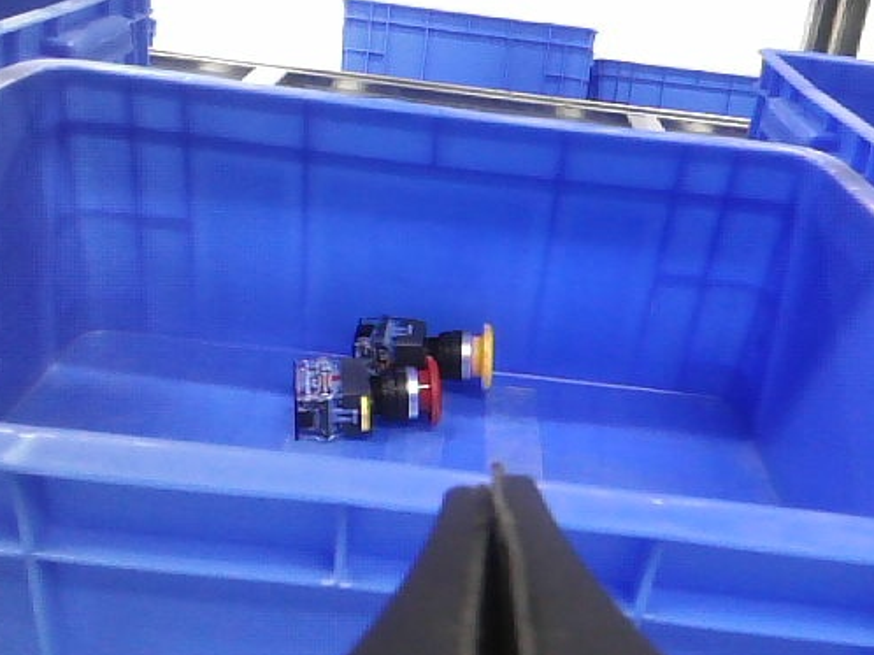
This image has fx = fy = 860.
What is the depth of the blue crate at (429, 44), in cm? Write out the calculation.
Physical size ~ 42.7 cm
Edges: (342, 34), (590, 64)
Size in pixels = sqrt((590 - 342)**2 + (64 - 34)**2) = 250 px
Distance from the camera = focal length * physical size / size in pixels = 860 * 42.7 / 250 = 146.9 cm
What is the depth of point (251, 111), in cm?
46.0
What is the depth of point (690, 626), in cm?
20.1
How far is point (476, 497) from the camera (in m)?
0.106
